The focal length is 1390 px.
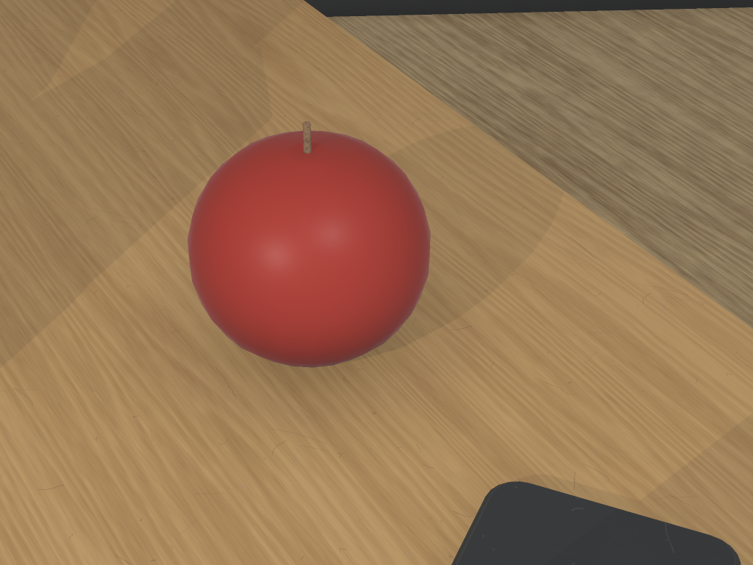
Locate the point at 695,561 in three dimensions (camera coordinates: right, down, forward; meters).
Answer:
(0.089, 0.078, 0.386)

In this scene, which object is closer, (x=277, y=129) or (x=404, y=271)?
(x=404, y=271)

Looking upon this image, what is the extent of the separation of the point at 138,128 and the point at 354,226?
0.668 ft

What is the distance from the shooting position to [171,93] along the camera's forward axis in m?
0.623

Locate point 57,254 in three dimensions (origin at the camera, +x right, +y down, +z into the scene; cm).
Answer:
(-11.9, -1.0, 51.9)

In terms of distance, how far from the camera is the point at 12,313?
0.490 meters

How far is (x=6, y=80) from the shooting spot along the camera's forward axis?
0.631 m

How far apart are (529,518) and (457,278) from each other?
0.130 m

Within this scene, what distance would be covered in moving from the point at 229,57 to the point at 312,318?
0.259m

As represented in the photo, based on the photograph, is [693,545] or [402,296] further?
[402,296]

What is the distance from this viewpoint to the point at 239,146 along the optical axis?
23.02 inches

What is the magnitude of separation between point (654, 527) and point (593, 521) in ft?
0.057

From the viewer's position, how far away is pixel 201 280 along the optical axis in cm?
44.0

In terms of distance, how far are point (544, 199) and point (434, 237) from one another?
53mm

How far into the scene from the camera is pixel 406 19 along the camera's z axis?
2.846 m

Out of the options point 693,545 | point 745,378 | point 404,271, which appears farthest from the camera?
point 745,378

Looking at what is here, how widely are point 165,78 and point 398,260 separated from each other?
0.242 meters

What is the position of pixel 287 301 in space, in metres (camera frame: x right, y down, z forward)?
(-0.027, 0.006, 0.424)

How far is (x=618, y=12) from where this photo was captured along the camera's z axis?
287.9 centimetres

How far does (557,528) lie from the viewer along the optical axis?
396 mm

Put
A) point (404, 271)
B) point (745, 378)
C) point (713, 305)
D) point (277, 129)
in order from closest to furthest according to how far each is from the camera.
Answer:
point (404, 271), point (745, 378), point (713, 305), point (277, 129)

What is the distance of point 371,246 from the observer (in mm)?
425

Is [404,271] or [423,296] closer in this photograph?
[404,271]
